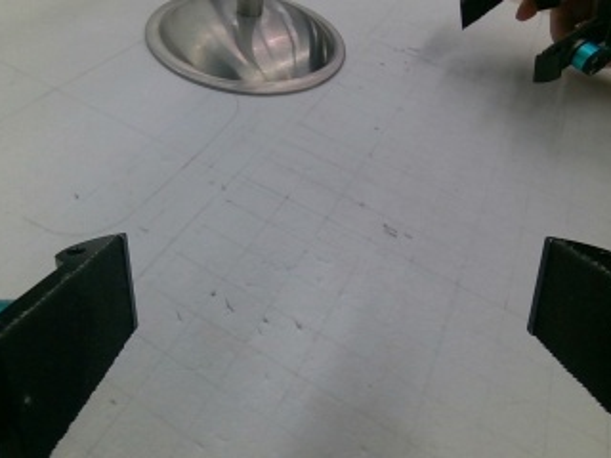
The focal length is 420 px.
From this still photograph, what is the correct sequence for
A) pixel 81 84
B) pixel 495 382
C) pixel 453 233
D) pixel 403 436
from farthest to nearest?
pixel 81 84, pixel 453 233, pixel 495 382, pixel 403 436

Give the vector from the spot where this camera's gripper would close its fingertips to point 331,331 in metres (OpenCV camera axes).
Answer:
(0.005, 0.035, 0.061)

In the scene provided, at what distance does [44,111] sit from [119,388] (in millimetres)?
167

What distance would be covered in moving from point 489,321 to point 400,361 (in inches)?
2.03

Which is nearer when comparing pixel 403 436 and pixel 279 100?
pixel 403 436

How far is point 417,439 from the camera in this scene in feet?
0.51

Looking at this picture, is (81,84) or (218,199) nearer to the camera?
(218,199)

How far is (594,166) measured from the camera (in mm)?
286

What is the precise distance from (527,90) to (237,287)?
293mm

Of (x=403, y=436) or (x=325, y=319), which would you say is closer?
(x=403, y=436)

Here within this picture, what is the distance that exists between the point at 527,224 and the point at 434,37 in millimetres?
211

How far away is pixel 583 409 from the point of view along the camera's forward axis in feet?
0.57

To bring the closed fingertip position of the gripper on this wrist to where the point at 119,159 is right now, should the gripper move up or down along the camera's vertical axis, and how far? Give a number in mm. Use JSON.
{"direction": "up", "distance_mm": 44}

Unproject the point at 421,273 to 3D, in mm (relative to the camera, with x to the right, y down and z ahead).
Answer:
(55, 22, 202)

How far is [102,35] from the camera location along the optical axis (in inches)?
11.06

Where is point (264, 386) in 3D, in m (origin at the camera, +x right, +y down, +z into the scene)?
(-0.016, 0.059, 0.155)

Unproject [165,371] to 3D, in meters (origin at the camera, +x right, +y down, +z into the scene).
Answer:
(-0.052, 0.053, 0.152)

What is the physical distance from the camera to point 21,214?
182 mm

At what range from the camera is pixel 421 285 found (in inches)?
7.79

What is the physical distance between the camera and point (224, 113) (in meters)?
0.25

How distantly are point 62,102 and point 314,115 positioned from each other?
0.491 ft

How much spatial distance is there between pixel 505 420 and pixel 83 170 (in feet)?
0.72

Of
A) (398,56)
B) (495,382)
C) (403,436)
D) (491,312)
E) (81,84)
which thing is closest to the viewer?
(403,436)

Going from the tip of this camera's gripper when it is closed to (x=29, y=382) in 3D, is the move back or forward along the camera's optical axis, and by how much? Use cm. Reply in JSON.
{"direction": "back", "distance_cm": 5.5}

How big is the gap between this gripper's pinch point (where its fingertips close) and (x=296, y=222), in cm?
9.5

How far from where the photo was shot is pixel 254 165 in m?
0.23

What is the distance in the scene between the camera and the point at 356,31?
348 millimetres
